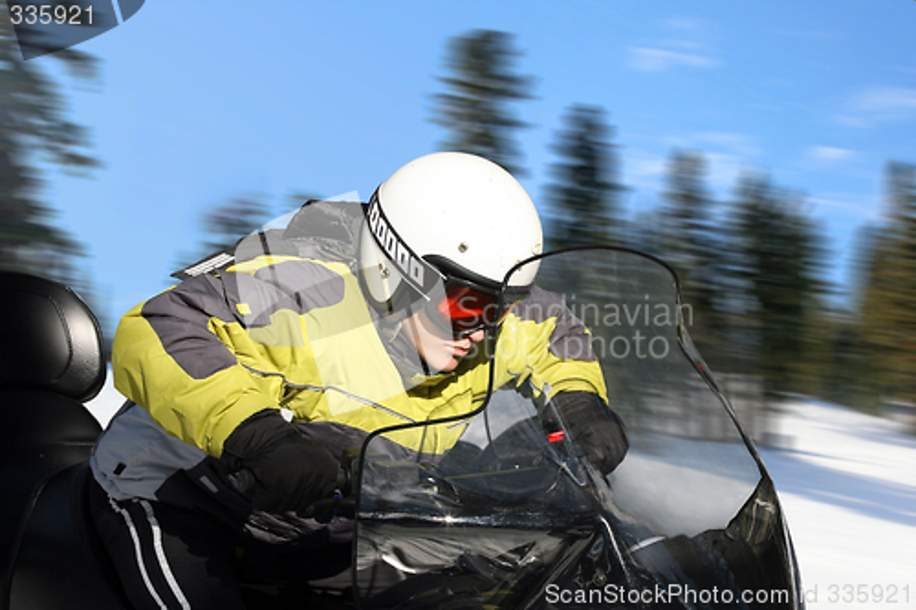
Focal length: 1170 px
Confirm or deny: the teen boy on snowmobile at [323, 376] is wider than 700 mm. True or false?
false

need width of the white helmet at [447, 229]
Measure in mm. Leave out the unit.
277

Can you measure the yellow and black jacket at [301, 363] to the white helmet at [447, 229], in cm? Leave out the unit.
30.0

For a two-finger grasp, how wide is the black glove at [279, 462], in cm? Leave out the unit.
14.8

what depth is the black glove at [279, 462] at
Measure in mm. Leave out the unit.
1516

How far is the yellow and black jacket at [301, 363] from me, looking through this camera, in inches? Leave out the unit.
69.7

